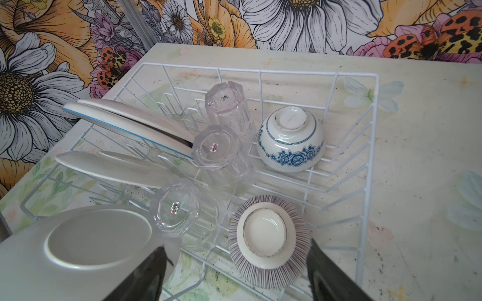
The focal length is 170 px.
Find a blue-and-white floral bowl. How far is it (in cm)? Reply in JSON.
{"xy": [292, 145], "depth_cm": 24.8}
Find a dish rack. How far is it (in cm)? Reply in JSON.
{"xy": [328, 190], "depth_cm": 26.9}
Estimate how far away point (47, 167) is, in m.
0.484
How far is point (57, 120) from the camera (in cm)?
55.9
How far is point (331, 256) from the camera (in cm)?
23.2
